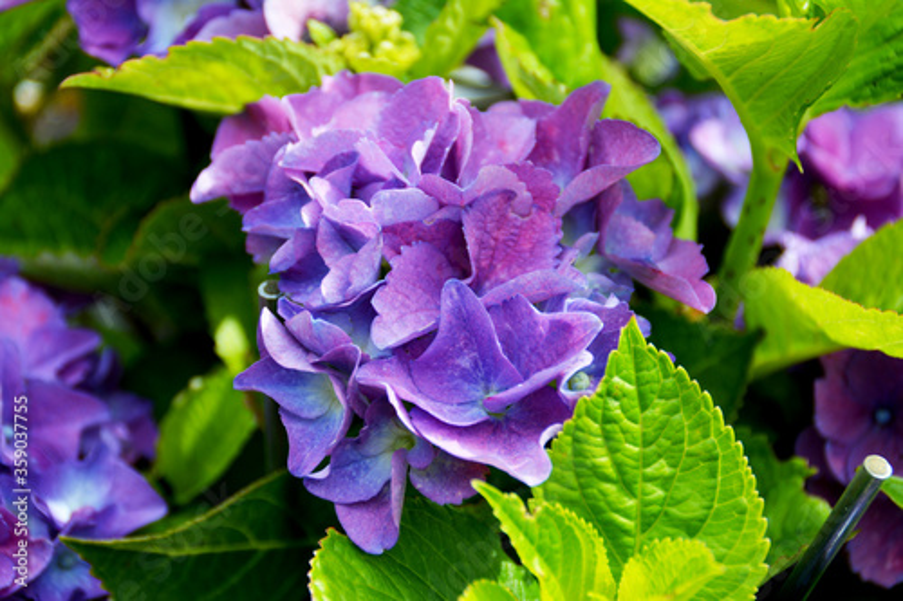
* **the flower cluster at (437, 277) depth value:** 37.8 centimetres
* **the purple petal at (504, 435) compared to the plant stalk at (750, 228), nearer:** the purple petal
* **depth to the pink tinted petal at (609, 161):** 39.9 centimetres
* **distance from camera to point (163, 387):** 56.1 centimetres
